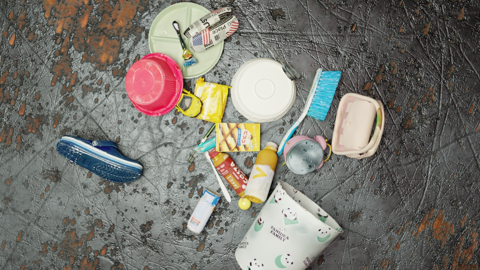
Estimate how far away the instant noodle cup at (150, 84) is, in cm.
101.1
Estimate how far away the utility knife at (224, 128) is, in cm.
107.9
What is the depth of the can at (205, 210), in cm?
107.2
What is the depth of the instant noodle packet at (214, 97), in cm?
105.9
